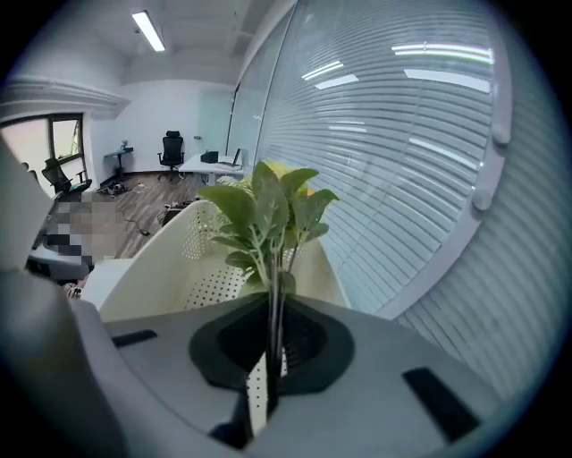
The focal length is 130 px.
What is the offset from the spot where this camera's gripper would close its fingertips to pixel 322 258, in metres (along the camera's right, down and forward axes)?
(0.068, -0.006, 0.096)

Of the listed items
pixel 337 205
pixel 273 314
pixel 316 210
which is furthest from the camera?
pixel 337 205

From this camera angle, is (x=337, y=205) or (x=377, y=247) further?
(x=337, y=205)

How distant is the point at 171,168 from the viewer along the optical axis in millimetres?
2687

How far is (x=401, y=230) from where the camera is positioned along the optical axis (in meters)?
0.21

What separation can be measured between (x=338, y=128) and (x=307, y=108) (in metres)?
0.22

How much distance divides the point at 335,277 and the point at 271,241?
11.0 centimetres

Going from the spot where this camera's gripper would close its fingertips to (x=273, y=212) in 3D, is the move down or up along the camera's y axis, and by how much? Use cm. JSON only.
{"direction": "up", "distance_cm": 6.5}

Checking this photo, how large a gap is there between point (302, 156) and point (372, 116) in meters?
0.28

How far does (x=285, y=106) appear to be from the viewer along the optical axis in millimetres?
555

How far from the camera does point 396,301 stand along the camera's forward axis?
195 millimetres

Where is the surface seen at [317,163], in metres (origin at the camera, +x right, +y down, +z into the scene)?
(0.114, -0.208, 0.404)

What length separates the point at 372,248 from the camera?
26.3cm

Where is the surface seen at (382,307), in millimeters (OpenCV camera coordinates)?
(207, 164, 217)

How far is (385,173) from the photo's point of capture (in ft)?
0.74

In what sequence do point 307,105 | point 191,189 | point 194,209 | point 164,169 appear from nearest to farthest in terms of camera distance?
point 194,209, point 307,105, point 191,189, point 164,169

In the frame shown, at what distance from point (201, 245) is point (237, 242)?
222 mm

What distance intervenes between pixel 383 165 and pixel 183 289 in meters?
0.48

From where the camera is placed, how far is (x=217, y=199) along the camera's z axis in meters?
0.11

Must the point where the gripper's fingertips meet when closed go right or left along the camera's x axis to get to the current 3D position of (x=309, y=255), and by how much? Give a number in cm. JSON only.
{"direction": "right", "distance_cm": 5.7}

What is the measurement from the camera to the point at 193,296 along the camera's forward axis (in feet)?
0.73

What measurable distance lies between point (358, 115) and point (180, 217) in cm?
45.2

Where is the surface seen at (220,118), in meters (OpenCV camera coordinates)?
(-1.515, -2.667, 2.594)

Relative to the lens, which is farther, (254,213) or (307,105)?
(307,105)

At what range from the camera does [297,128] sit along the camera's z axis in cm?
48.6

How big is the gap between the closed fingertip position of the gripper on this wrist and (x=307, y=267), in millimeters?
145

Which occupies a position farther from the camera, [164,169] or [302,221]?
[164,169]
